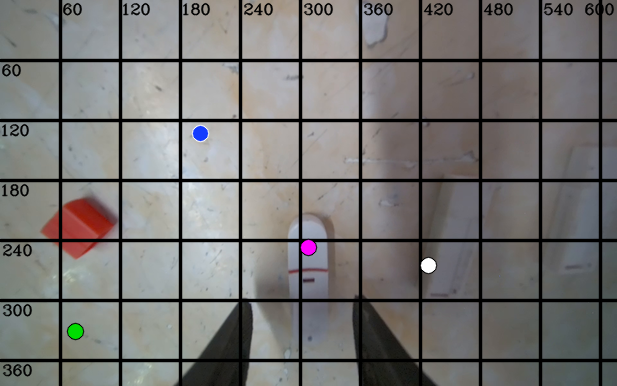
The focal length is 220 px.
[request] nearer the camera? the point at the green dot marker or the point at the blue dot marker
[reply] The point at the blue dot marker.
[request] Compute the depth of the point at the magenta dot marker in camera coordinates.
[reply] Approximately 94 millimeters.
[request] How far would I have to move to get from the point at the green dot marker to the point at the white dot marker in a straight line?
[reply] Approximately 173 millimeters.
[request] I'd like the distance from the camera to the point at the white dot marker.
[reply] Approximately 104 millimeters.
